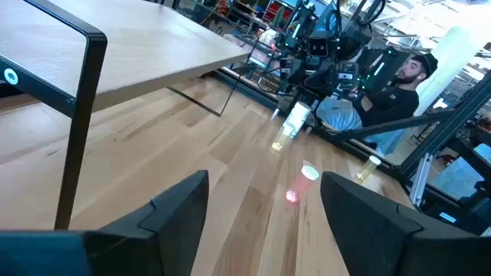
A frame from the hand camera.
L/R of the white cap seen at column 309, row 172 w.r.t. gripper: Right.
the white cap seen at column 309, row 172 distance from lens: 37.4 cm.
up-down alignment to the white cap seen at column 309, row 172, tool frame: Down by 11.7 cm.
